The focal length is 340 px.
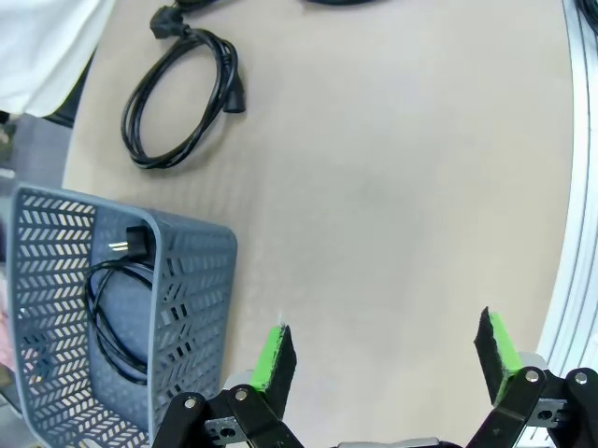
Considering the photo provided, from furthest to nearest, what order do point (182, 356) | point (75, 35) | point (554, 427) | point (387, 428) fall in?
point (75, 35) → point (387, 428) → point (182, 356) → point (554, 427)

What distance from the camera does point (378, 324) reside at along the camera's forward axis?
286 mm

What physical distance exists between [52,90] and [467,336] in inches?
23.70

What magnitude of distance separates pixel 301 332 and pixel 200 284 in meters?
0.106

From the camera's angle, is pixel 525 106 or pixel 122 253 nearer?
pixel 525 106

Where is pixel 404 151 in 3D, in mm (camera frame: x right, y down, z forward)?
(91, -68, 281)

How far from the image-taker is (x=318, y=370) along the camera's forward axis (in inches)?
11.78

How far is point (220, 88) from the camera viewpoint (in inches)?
11.76

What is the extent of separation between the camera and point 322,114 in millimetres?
300

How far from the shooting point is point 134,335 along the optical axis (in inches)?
13.73

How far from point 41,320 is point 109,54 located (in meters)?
0.359

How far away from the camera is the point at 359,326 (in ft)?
0.952

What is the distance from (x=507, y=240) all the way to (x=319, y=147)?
0.621 ft

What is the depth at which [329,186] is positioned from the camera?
0.298 metres

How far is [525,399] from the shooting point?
2.72 inches

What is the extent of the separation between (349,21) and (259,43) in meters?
0.097

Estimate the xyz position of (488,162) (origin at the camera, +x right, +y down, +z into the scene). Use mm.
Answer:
(165, -58, 261)

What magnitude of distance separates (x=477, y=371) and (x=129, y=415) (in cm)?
41.5

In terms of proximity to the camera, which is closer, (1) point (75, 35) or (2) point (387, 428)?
(2) point (387, 428)

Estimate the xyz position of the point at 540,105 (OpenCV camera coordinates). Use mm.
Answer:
(226, -116, 246)

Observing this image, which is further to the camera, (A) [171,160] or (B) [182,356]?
(A) [171,160]

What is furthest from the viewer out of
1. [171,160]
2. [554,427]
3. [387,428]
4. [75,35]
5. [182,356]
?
[75,35]

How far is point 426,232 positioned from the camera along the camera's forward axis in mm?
276
